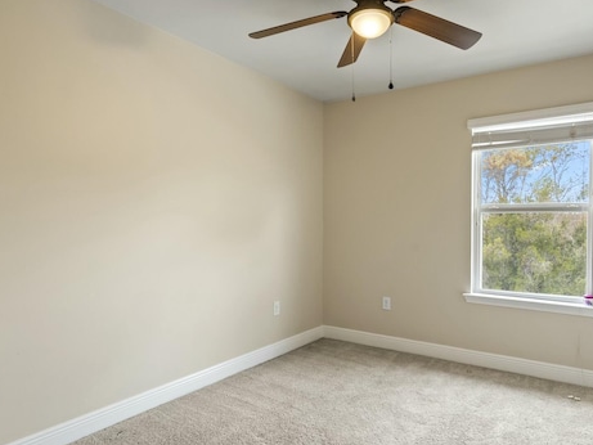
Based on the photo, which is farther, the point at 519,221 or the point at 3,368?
the point at 519,221

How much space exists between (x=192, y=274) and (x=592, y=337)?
2.93m

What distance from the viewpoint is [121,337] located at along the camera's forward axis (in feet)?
8.65

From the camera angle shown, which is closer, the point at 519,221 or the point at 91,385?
the point at 91,385

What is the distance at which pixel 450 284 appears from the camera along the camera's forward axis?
3.49 m

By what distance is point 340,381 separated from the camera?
311cm

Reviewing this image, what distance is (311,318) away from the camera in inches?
165

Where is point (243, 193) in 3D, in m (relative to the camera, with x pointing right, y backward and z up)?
(-0.42, -3.44, 0.23)

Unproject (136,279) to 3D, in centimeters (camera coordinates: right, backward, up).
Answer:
(-99, -271, -36)

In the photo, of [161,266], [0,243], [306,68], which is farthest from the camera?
[306,68]

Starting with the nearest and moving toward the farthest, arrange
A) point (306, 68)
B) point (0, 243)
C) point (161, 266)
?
point (0, 243)
point (161, 266)
point (306, 68)

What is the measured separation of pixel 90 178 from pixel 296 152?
6.38ft

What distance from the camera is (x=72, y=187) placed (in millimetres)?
2415

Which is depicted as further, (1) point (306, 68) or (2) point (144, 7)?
(1) point (306, 68)

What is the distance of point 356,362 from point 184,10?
2878 millimetres

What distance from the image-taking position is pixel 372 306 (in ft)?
13.1

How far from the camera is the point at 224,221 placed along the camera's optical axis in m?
3.28

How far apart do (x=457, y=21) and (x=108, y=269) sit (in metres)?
2.60

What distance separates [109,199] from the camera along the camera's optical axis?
2581 mm

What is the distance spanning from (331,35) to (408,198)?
64.1 inches

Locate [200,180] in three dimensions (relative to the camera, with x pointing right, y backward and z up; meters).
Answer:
(-0.69, -3.09, 0.30)

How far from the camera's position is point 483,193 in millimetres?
3396

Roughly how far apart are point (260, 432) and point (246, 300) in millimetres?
1229
